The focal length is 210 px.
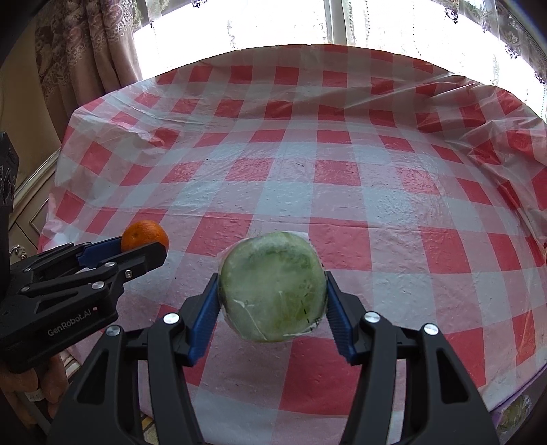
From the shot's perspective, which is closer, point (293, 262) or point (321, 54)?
point (293, 262)

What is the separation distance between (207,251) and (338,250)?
118 mm

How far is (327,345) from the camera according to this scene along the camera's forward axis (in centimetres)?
12.2

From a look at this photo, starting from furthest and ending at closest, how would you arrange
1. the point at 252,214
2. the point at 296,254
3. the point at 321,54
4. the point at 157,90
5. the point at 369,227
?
the point at 157,90 > the point at 321,54 > the point at 252,214 > the point at 369,227 > the point at 296,254

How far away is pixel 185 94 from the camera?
42.2cm

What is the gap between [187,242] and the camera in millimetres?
199

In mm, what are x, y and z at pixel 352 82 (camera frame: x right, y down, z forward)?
(180, -320, 369)

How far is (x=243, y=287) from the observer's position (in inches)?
4.08

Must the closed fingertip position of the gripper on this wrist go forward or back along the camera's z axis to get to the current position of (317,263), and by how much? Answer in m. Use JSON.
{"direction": "back", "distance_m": 0.021}

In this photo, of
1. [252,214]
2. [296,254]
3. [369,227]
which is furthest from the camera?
[252,214]

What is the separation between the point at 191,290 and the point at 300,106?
405 mm

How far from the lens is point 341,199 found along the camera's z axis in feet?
0.704

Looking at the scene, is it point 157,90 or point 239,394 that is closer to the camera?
point 239,394

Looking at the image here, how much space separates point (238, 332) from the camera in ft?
0.313

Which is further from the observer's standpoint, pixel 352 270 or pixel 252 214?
pixel 252 214

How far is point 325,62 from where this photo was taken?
1.230 feet

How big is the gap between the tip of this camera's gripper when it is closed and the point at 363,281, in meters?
0.073

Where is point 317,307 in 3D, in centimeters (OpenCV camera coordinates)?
(2.2, 4.0, 9.6)

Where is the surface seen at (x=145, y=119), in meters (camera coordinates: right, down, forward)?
(-0.287, -0.238, 0.366)

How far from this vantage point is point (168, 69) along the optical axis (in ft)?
1.414

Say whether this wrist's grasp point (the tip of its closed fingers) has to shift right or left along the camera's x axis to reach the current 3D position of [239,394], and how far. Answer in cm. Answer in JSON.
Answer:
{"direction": "left", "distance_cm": 2.3}

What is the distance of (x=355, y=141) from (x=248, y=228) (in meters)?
0.235

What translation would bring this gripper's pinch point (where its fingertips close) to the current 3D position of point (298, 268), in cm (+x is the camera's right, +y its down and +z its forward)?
(1.2, -1.4, -2.3)

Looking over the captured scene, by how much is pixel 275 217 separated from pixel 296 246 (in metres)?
0.097

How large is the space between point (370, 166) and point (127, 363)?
30.0 centimetres

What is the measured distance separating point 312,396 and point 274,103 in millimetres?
480

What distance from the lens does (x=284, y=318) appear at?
94 millimetres
